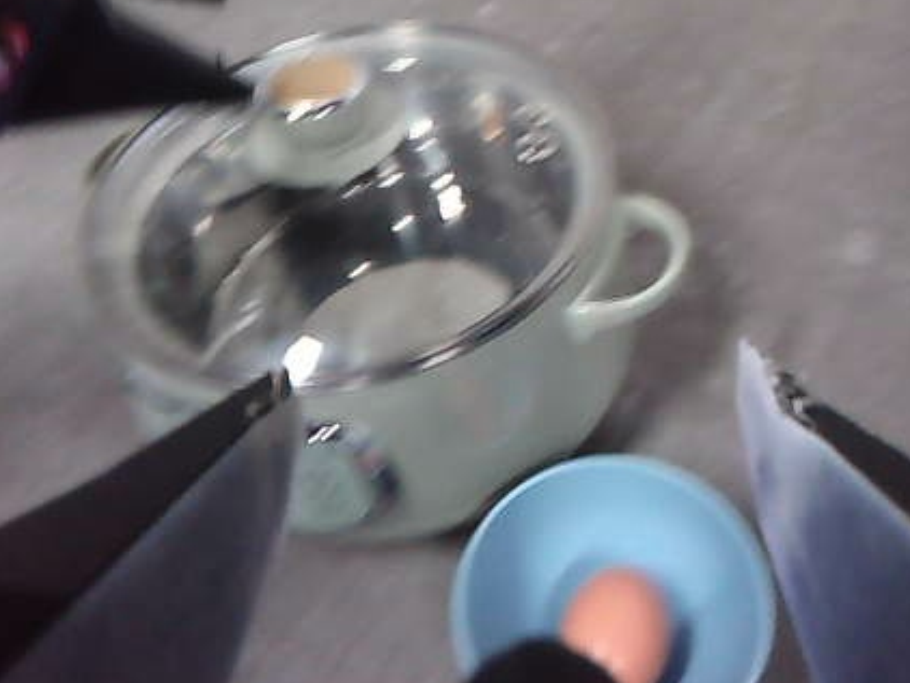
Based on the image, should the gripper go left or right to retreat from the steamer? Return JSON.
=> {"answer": "right"}
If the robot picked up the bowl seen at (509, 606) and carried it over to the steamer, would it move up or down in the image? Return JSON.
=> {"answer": "up"}
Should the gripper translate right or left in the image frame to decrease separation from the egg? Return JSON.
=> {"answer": "right"}
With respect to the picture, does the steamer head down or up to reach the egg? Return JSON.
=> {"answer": "down"}
